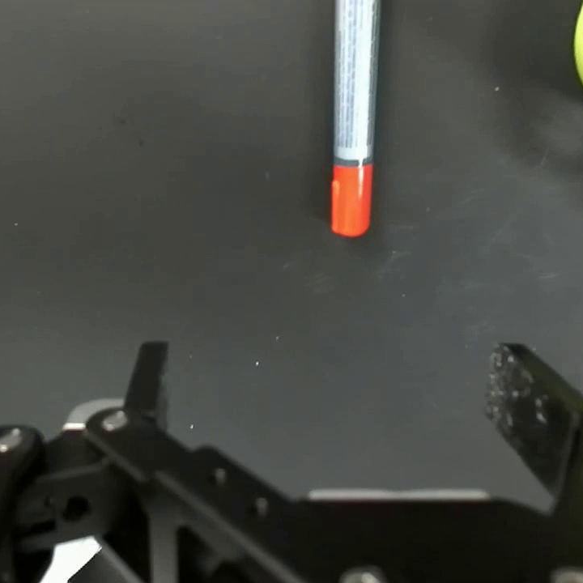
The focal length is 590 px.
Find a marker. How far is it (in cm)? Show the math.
Position in the image: (350, 39)
Endpoints: (335, 117), (373, 118)
Size in pixels = sqrt((373 - 335)^2 + (118 - 117)^2) = 38 px
Physical size: about 1.7 cm
Depth = focal length * physical size / size in pixels = 590 * 1.7 / 38 = 26.4 cm
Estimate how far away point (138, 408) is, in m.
0.123
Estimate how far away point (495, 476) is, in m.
0.375
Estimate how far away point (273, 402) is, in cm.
37.2
